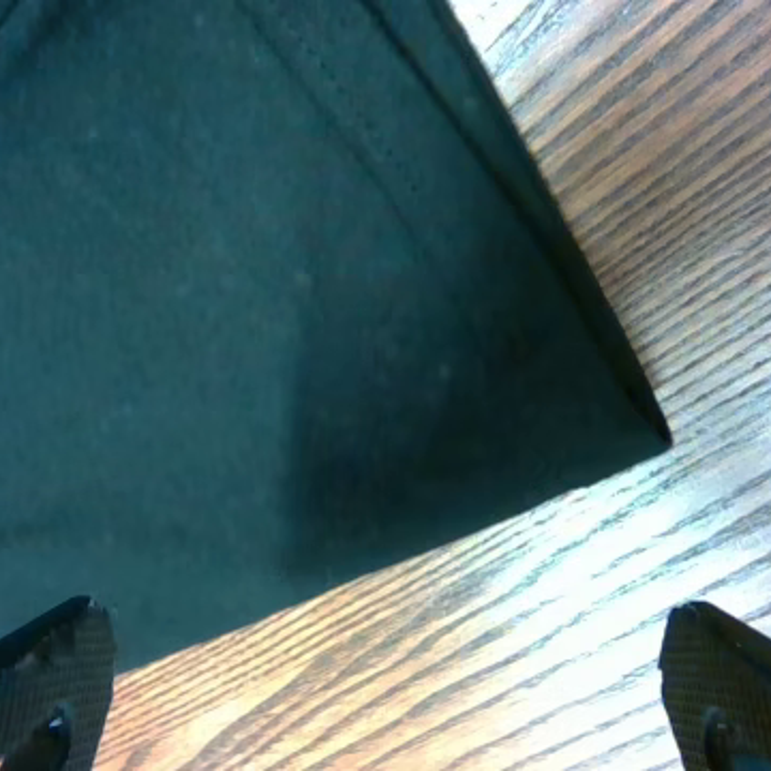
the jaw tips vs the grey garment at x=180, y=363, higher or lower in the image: lower
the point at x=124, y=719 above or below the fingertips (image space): below
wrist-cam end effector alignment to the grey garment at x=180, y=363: left: 47 millimetres, then up: 10 millimetres
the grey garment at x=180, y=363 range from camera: 158 millimetres
